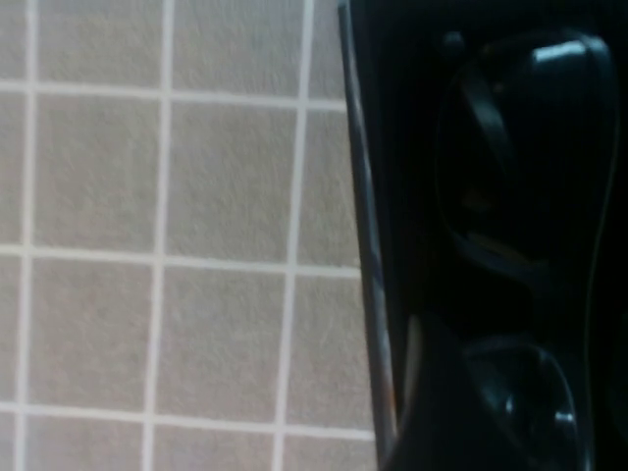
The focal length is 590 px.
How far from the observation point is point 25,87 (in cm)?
18.1

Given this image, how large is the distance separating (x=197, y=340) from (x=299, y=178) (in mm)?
59

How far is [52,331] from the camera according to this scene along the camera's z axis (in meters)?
0.18

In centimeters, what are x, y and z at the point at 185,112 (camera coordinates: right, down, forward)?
(-3.8, -4.1, 17.8)

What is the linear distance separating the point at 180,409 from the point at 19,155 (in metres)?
0.09

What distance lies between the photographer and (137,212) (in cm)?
18.1

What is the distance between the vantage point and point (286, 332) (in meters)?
0.18

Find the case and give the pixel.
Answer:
(368, 245)

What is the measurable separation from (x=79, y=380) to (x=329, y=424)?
78 mm

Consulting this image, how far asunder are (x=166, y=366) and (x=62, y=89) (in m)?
0.09

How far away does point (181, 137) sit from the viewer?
0.586 ft

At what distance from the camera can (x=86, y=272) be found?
183 millimetres

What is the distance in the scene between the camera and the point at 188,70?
178mm

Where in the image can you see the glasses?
(510, 196)

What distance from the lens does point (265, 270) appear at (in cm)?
18.0

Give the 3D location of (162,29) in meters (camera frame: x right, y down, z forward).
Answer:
(-0.044, -0.065, 0.178)
